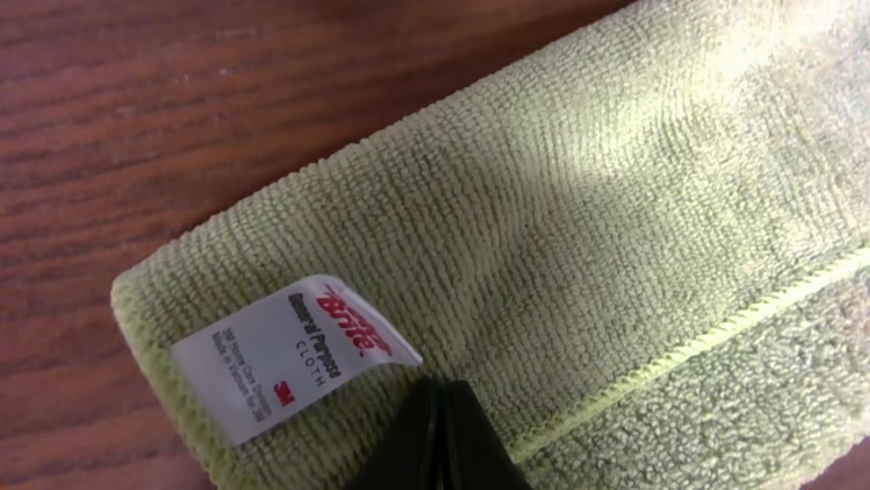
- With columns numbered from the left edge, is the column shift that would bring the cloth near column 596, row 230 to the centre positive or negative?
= negative
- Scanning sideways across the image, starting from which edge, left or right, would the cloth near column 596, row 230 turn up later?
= left
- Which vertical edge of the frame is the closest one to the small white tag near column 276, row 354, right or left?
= left
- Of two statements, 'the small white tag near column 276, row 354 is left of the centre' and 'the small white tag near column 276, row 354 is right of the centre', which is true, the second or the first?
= the first
